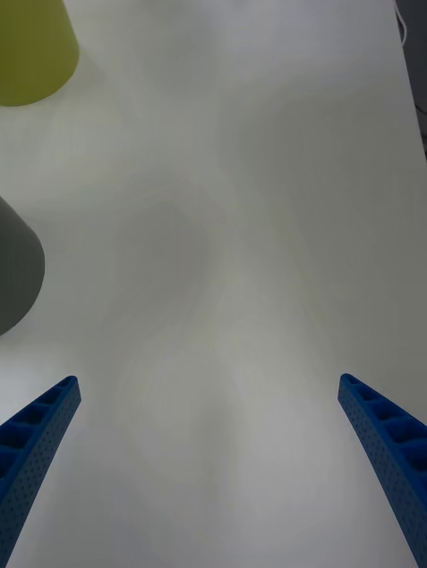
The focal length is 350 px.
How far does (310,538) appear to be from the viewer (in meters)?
0.299

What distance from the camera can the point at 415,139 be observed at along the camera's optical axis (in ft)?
1.367

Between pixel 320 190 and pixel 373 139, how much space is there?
0.315ft

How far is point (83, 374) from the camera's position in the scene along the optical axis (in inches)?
13.90

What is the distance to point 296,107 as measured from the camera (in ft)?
1.447

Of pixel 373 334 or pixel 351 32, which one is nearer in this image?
pixel 373 334

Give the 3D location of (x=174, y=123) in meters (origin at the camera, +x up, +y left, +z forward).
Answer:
(0.203, 0.050, 0.444)

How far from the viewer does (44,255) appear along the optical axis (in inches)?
15.67

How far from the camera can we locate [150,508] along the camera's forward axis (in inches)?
12.30

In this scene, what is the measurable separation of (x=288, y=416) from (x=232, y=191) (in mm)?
250

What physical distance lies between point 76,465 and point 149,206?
0.280 meters

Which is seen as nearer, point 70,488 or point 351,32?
point 70,488

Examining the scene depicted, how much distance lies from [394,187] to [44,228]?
40.6 cm

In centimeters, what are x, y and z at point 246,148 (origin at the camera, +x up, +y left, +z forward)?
(16.4, -4.0, 42.6)

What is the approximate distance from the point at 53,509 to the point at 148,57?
1.797ft

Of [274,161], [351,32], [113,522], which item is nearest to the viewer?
[113,522]

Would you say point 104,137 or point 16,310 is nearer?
point 16,310

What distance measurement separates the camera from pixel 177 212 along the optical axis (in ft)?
1.326

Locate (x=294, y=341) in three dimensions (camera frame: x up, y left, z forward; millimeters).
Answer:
(-57, -81, 351)

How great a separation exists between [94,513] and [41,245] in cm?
28.2

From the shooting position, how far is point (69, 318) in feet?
1.220

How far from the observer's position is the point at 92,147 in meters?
0.441

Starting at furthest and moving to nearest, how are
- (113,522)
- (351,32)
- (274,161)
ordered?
1. (351,32)
2. (274,161)
3. (113,522)
